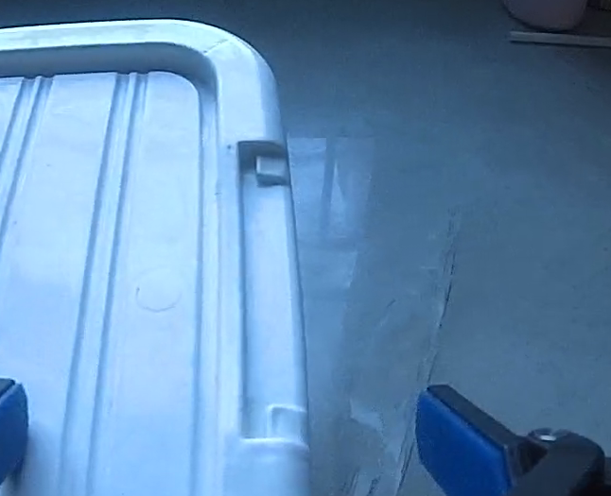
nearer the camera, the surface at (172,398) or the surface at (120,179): surface at (172,398)
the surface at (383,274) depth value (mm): 402
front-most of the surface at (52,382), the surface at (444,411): surface at (444,411)
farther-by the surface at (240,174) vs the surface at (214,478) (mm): 55
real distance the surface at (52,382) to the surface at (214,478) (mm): 45
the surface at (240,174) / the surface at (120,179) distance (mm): 35
